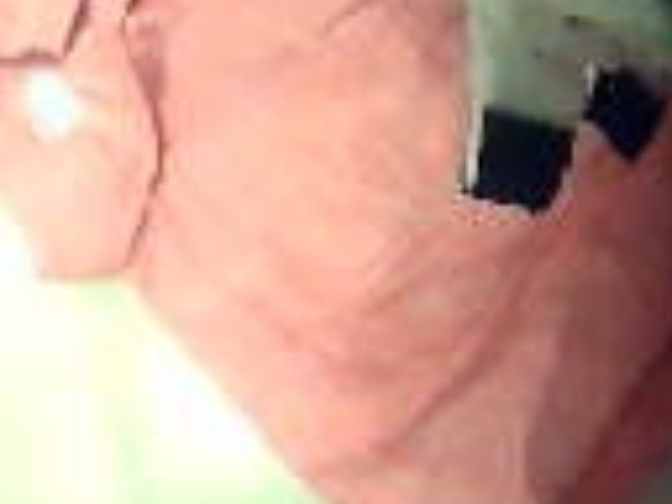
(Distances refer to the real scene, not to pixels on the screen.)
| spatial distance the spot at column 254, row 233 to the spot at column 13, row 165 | 5.2 inches. |
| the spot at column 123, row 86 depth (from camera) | 6.5 inches. |
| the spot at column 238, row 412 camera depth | 6.6 inches. |
